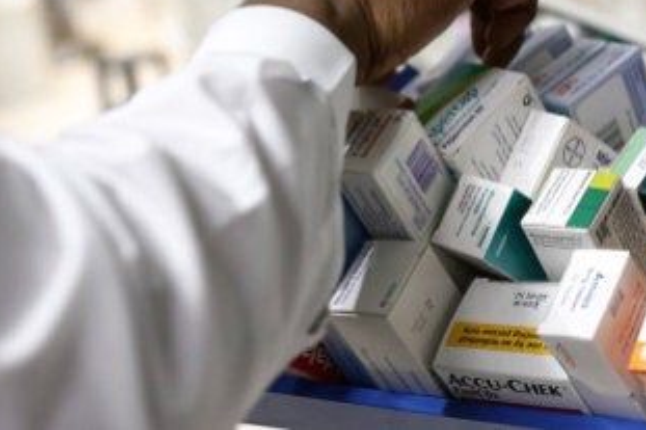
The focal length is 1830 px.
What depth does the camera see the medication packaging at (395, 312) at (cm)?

107.2

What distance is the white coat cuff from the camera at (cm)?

99.3

